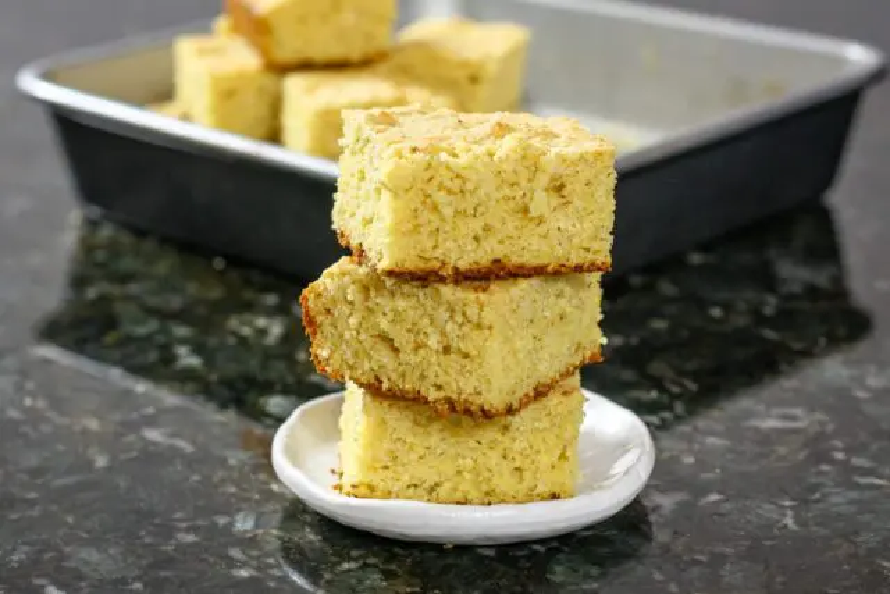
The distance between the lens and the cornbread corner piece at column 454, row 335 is 25.5 in.
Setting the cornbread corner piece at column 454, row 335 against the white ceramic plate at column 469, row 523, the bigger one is the white ceramic plate.
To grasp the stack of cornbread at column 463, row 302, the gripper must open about 3.1 in.
